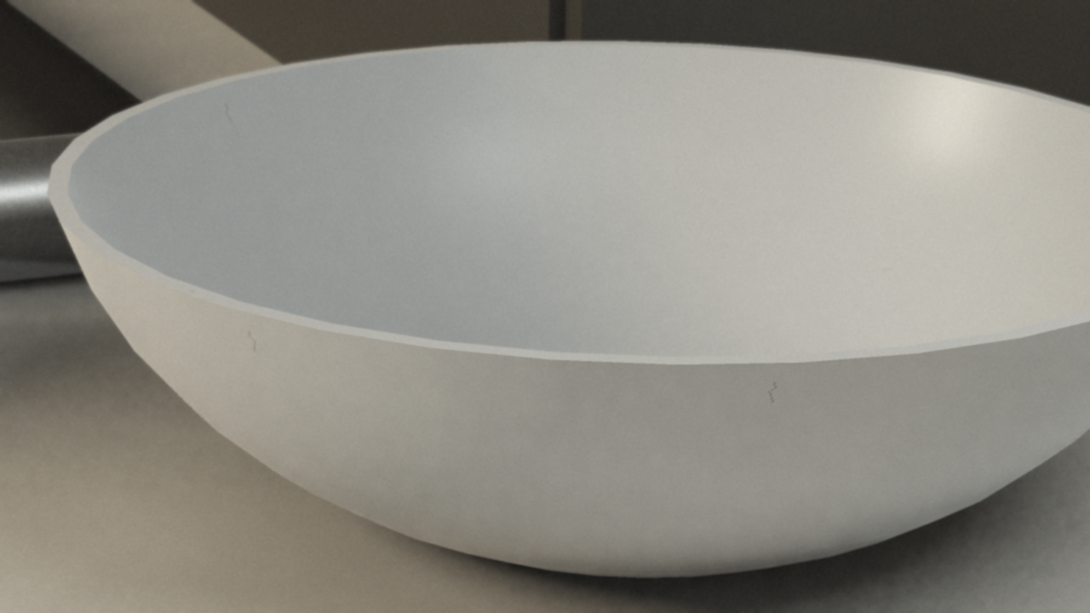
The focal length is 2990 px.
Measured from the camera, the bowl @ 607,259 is 53 cm away.
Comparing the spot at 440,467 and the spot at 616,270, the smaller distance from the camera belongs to the spot at 440,467.
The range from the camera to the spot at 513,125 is 54 cm.
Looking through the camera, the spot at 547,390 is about 38 cm away.
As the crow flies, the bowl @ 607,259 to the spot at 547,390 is 15 cm.
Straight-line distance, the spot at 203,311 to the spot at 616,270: 14 cm.
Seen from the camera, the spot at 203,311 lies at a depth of 40 cm.
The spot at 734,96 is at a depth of 54 cm.
